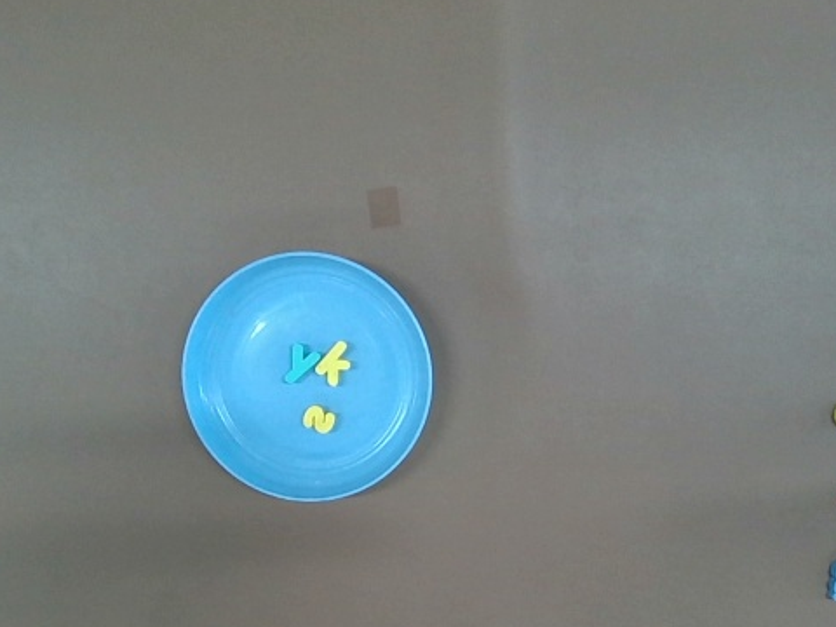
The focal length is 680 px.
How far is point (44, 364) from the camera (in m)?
0.556
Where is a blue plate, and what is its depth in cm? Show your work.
Position in the image: (375, 429)
Endpoints: (182, 376), (432, 376)
Apparent size = 432 - 182 = 250 px
True size: about 19.8 cm
Depth = focal length * true size / apparent size = 680 * 19.8 / 250 = 53.9 cm
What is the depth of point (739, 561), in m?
0.576
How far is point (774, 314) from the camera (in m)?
0.543
